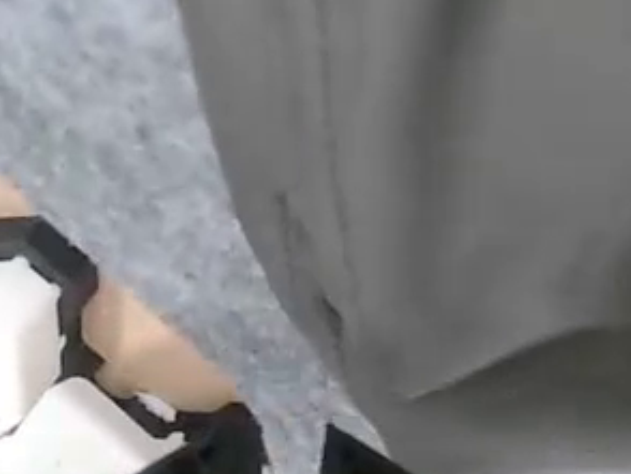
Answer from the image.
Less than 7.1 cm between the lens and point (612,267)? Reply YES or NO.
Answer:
NO
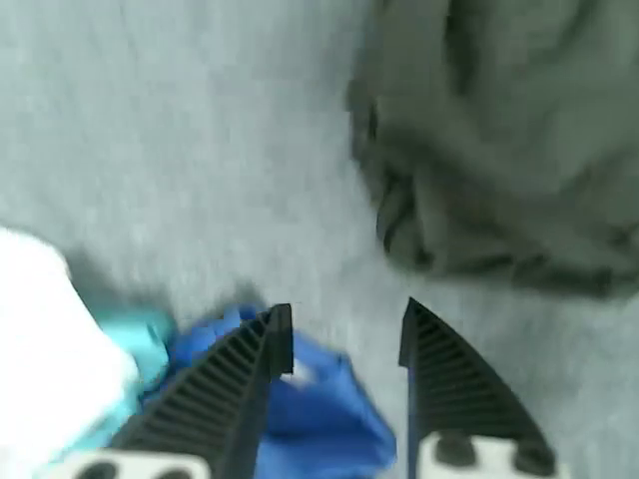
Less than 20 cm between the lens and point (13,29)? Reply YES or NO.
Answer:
NO
